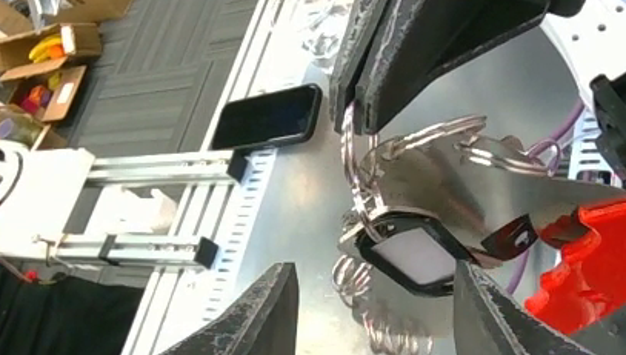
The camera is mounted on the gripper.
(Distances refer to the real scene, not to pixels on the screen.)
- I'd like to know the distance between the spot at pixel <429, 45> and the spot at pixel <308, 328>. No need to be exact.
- Estimated: 51cm.
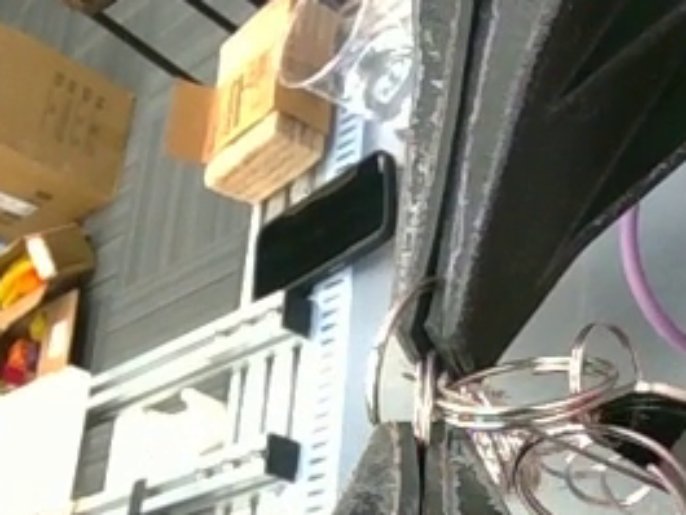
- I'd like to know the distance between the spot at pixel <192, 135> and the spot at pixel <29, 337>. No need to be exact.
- Estimated: 216cm.
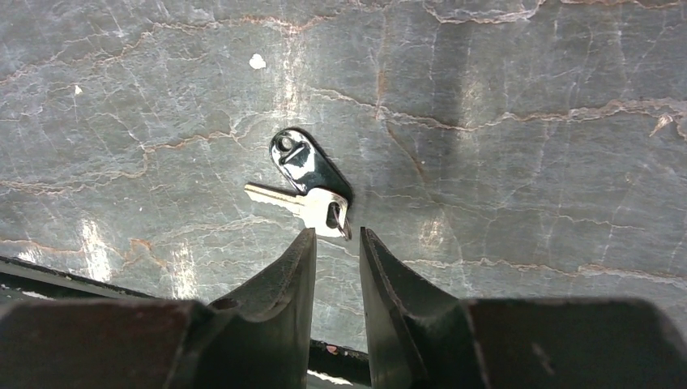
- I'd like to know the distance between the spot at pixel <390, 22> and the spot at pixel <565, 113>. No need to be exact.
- Estimated: 7cm.
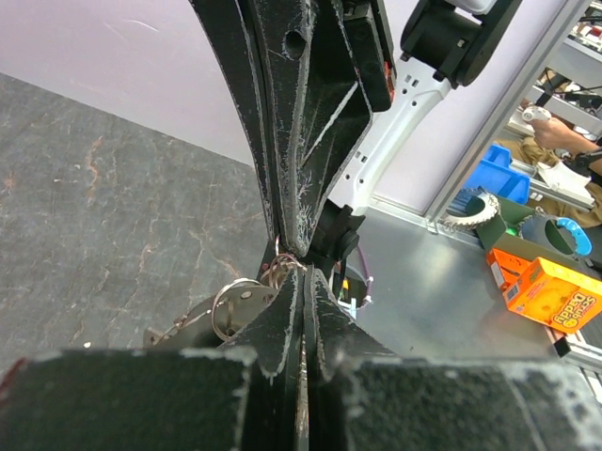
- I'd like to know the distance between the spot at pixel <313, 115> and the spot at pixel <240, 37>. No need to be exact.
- Estimated: 4cm.
